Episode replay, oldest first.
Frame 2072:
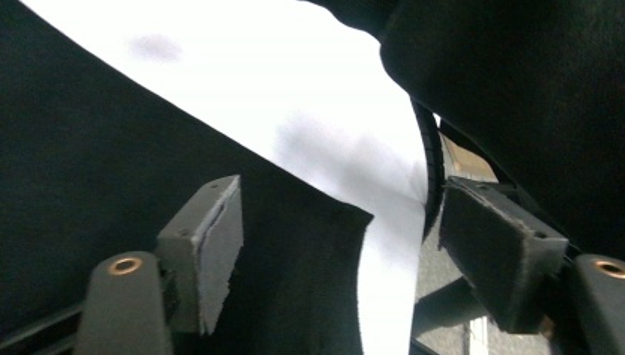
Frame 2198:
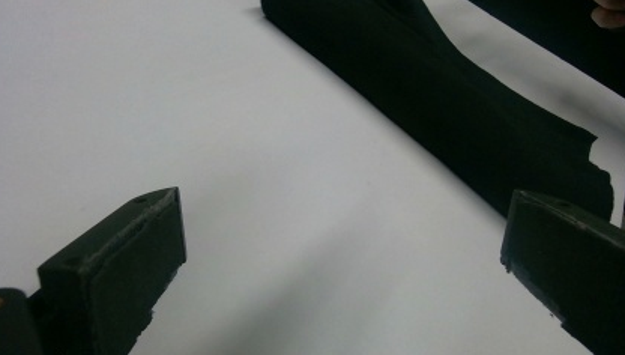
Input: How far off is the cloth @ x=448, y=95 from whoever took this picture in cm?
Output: Maybe 25.3 cm.
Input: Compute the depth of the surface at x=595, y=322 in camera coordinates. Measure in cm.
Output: About 6.6 cm.
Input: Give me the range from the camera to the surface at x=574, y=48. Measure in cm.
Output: I'd estimate 49.8 cm.
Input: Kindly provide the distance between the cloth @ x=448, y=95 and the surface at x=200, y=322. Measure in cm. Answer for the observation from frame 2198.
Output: My estimate is 22.9 cm.
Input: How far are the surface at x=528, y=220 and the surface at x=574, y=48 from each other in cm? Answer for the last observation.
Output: I'd say 58.2 cm.
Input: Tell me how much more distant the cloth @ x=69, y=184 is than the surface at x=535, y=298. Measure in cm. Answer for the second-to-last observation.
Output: Close to 5.8 cm.
